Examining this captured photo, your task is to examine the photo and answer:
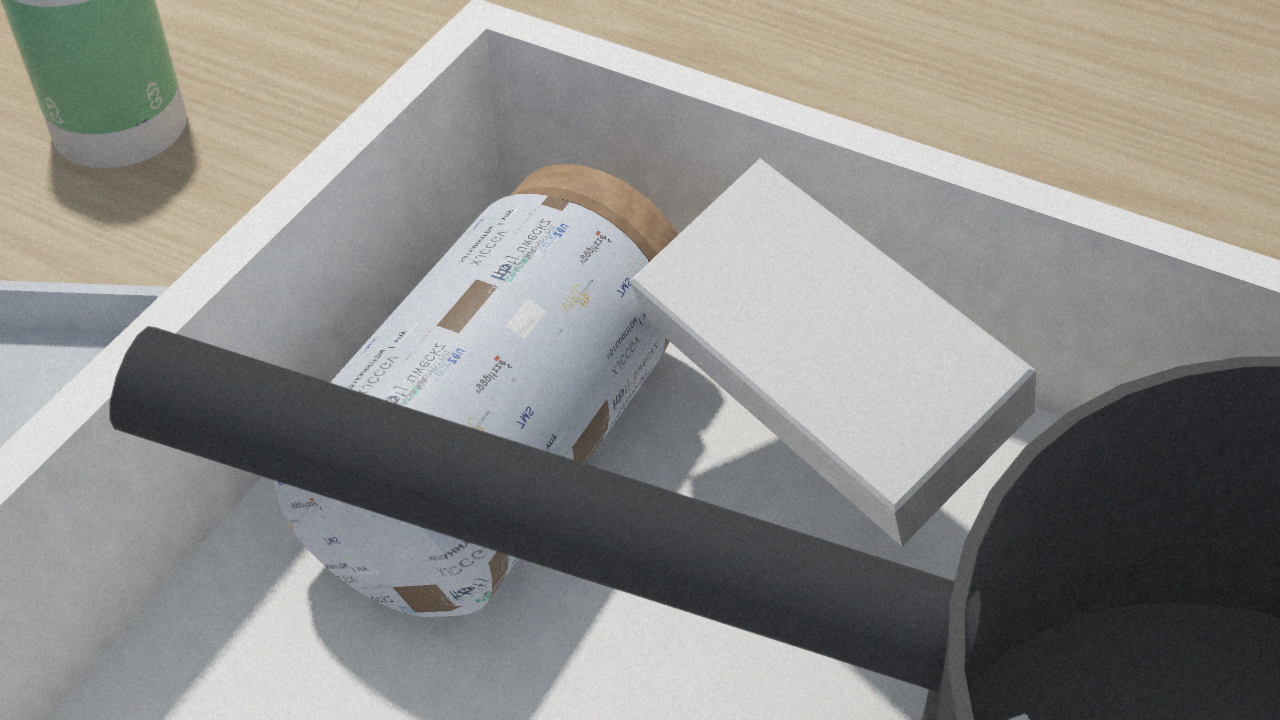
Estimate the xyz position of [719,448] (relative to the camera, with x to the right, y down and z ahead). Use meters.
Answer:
(0.023, 0.026, 0.433)

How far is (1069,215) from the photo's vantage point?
1.293 feet

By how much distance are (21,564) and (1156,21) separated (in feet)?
1.491

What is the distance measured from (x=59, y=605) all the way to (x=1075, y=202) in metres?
0.279

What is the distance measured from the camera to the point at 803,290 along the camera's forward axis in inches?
14.59

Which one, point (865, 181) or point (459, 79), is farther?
point (459, 79)

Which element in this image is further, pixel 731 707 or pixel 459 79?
pixel 459 79

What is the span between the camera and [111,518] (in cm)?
36.7

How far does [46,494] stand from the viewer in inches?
13.45

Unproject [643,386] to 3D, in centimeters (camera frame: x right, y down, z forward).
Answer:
(0.1, 0.8, 44.8)

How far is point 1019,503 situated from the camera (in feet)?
1.048

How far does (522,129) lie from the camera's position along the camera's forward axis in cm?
47.1

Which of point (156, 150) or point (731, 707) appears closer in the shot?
point (731, 707)

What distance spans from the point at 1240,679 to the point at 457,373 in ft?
0.697

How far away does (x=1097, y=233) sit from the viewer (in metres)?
0.390

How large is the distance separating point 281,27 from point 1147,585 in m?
0.378

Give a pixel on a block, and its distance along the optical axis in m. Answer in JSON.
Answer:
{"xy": [836, 349], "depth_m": 0.362}

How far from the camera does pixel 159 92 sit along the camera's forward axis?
512 mm
